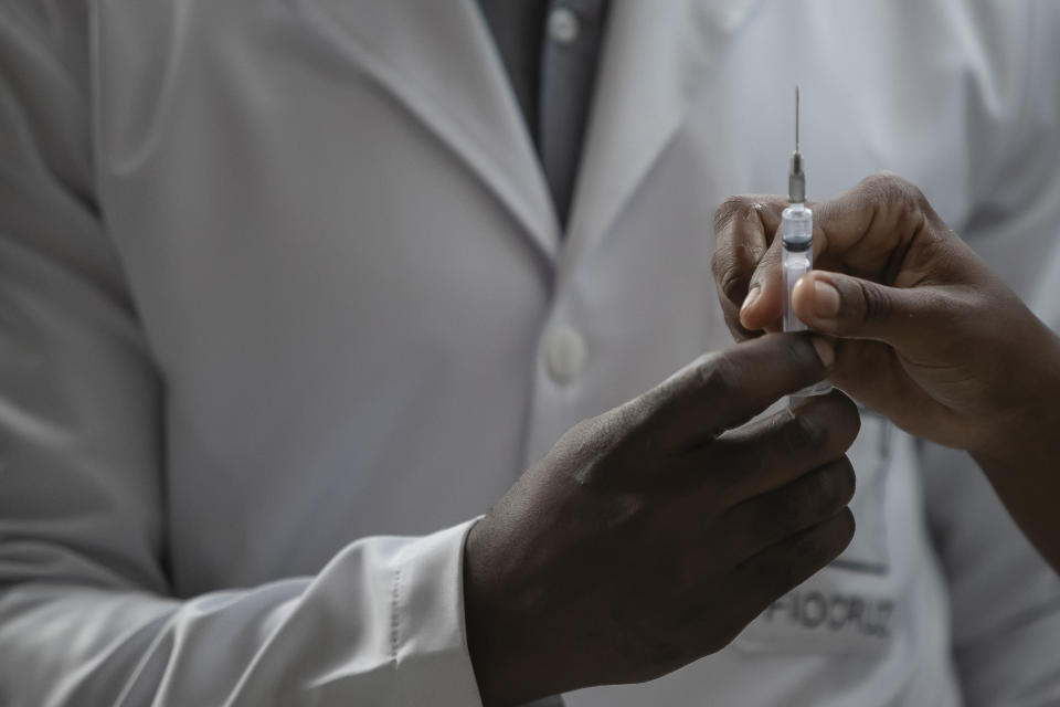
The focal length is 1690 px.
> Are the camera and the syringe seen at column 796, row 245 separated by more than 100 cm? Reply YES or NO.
NO
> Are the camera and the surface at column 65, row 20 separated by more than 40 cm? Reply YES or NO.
YES
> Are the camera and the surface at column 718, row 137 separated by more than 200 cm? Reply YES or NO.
NO
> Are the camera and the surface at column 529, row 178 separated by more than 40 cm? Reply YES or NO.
YES
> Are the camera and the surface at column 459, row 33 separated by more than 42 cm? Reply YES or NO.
YES
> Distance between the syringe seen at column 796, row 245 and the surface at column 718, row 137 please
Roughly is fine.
25 cm
